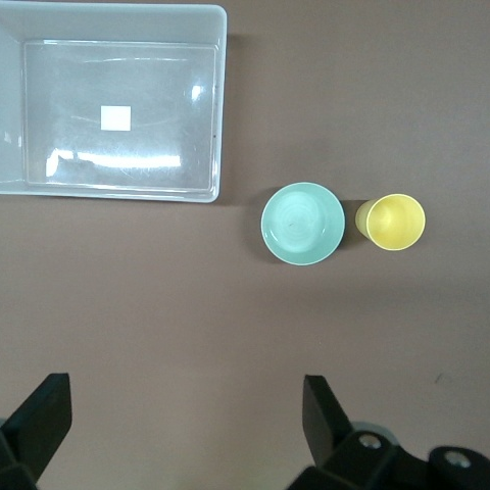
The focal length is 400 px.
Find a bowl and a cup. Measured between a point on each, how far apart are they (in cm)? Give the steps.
Bowl: pixel (302, 222), depth ≈ 61.5 cm
Cup: pixel (390, 219), depth ≈ 59.1 cm
Offset in the image plane ≈ 12.7 cm
Depth offset = 61.5 - 59.1 = 2.4 cm
Distance = √(offset in the image plane² + depth offset²) = √(12.7² + 2.4²) = 12.9 cm
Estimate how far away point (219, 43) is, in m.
0.545
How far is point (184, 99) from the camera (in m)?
0.594
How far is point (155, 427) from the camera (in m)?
0.675
